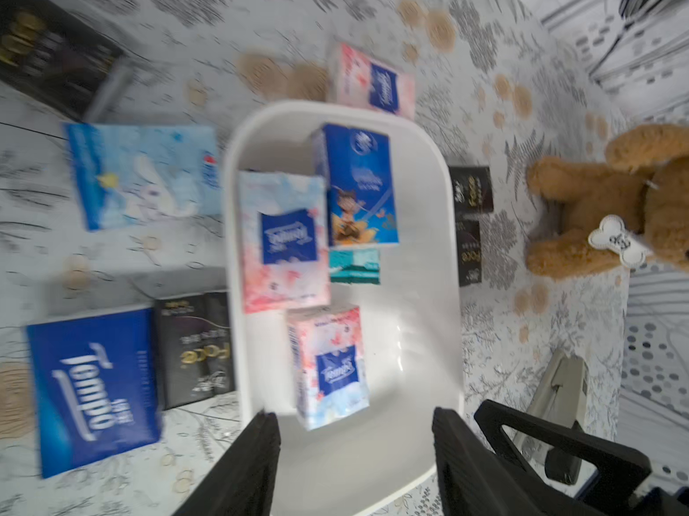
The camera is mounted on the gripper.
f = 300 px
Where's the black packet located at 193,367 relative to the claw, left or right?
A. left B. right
A

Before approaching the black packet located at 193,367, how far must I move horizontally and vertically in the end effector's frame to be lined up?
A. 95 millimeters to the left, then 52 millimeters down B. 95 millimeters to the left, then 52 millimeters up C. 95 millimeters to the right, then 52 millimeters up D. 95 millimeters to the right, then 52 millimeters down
A

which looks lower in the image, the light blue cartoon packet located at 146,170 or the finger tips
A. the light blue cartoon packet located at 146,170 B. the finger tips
B

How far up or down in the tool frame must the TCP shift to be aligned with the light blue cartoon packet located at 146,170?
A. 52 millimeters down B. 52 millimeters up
B

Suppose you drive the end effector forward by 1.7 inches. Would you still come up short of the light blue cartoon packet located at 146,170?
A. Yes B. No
A

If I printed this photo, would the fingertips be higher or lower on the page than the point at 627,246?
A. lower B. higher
A

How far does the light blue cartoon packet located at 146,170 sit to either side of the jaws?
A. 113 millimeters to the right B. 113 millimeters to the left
B

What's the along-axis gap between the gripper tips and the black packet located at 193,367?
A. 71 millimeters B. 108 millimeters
A

